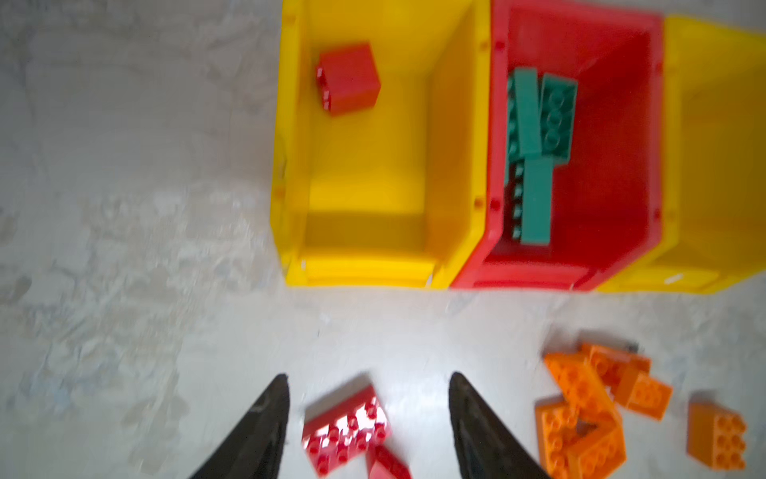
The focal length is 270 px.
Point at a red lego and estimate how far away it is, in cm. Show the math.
Pixel: (352, 428)
Edge pixels: (307, 453), (383, 410)
Span in pixels = sqrt((383 - 307)**2 + (453 - 410)**2) = 87 px
Actual span ~ 6.3 cm
Distance from the camera = focal length * actual span / span in pixels = 270 * 6.3 / 87 = 19.6 cm
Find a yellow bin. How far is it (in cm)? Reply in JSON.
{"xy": [379, 180], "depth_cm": 22.6}
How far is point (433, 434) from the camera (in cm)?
23.4
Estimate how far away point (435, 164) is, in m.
0.21
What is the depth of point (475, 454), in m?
0.08
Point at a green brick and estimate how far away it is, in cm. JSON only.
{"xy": [559, 88], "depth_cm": 22.5}
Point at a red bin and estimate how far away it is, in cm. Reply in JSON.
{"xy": [599, 45], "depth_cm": 19.0}
